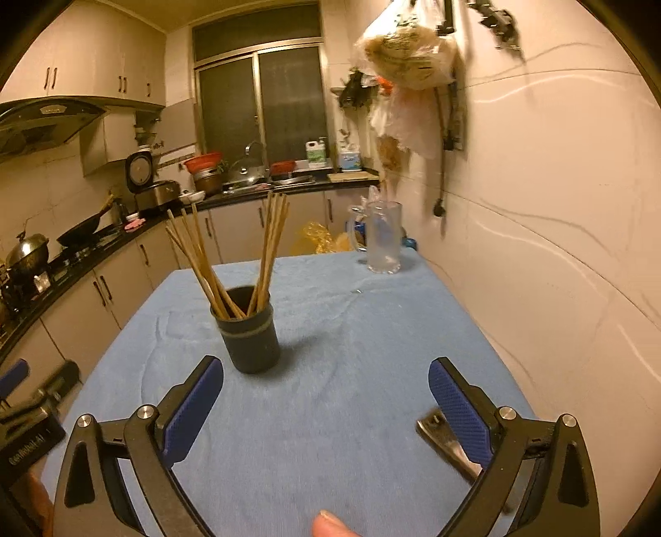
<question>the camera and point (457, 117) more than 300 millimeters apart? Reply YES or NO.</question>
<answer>YES.</answer>
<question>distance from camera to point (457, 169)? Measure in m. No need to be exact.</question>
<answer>0.57 meters.</answer>
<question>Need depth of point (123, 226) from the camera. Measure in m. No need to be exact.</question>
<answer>1.28 meters.</answer>
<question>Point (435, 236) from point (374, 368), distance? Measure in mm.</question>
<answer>626 millimeters.</answer>
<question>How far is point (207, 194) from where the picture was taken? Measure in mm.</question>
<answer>1672 millimeters.</answer>
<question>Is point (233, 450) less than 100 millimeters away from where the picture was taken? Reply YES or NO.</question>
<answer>NO.</answer>
